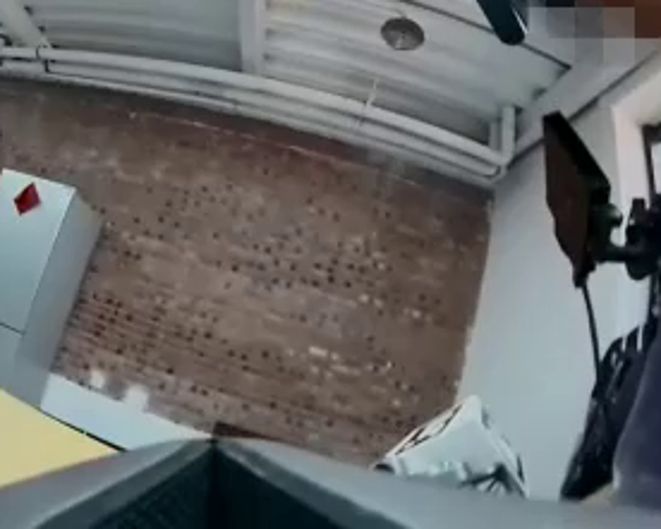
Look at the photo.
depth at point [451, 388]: 246.7 centimeters.
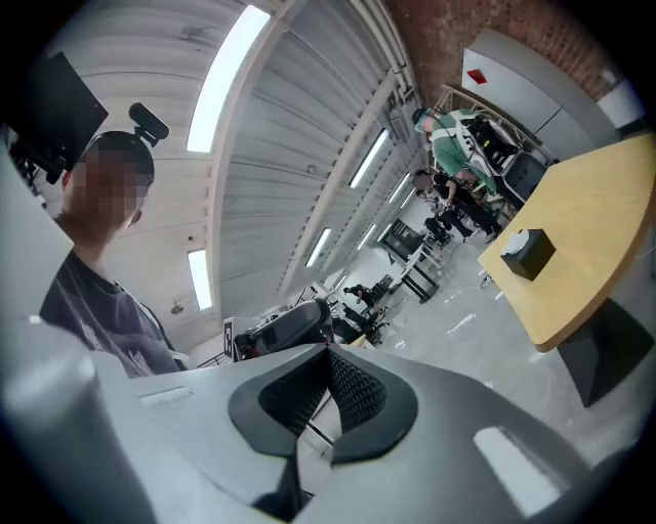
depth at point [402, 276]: 297.1 centimeters.
